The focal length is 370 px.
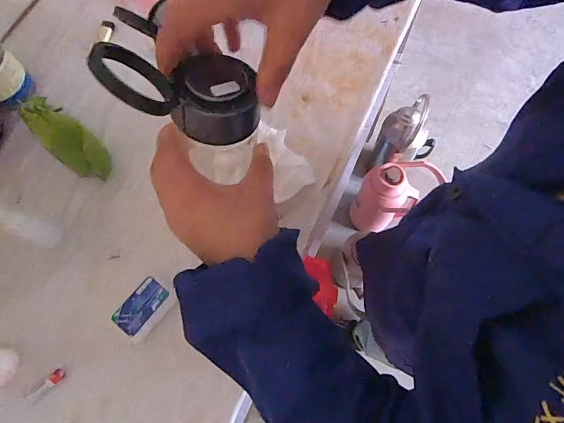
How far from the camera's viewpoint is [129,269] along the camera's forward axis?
0.505m

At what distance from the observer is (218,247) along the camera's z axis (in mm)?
295

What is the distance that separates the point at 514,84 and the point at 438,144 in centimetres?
41.9

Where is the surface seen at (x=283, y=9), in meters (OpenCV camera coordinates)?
(0.001, -0.130, 0.241)

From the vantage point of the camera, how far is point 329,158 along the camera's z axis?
549mm

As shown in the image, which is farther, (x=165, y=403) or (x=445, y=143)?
(x=445, y=143)

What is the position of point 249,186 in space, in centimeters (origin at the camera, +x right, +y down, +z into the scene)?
(-2.6, -2.1, 30.9)

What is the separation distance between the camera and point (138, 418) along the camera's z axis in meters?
0.439

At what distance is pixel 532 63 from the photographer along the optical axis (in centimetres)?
148.4

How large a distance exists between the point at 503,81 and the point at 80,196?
1651 millimetres

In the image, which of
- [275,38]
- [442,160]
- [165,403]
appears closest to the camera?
[275,38]

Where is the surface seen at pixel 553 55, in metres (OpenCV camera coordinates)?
(1.083, -0.621, 1.461)

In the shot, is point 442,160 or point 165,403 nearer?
point 165,403

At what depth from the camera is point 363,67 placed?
1.947ft

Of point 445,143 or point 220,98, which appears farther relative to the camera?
point 445,143

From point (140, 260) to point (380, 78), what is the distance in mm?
457

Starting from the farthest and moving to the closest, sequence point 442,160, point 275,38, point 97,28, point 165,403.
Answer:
point 442,160 > point 97,28 > point 165,403 > point 275,38

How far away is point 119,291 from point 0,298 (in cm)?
14.2

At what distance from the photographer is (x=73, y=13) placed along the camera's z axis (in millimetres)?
638

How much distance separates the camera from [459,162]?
1412 millimetres

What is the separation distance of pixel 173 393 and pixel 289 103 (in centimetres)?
42.5

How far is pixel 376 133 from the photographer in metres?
1.505

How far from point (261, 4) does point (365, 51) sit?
1.352ft
